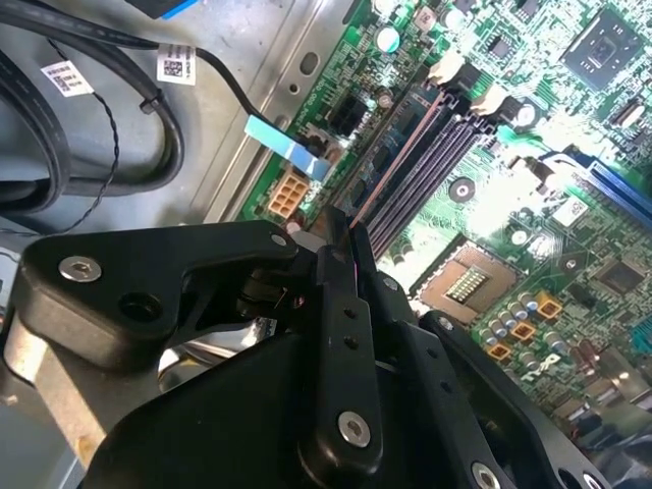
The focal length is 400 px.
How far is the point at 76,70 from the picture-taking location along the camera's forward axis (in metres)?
0.151

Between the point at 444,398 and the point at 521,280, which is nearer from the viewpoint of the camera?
the point at 444,398

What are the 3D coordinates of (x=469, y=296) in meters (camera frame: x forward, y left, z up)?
(0.210, -0.075, -0.028)

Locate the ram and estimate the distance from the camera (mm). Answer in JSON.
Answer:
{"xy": [392, 165], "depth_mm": 167}

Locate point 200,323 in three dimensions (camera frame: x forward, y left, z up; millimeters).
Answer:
(97, 30, -19)

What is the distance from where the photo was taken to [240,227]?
10.8 cm

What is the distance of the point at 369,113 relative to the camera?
159 millimetres

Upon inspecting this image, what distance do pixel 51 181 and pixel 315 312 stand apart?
129 millimetres

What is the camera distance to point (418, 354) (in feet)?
0.286

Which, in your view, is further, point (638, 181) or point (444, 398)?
point (638, 181)

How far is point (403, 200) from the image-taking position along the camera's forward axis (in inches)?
6.92

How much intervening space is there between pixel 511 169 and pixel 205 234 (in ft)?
0.456

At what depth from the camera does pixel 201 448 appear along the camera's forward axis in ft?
0.186

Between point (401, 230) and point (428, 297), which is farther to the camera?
point (428, 297)

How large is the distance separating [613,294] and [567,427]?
9.6cm

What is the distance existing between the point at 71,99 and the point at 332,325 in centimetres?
16.0

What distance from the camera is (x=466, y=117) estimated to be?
0.152m

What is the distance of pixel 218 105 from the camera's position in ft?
0.567
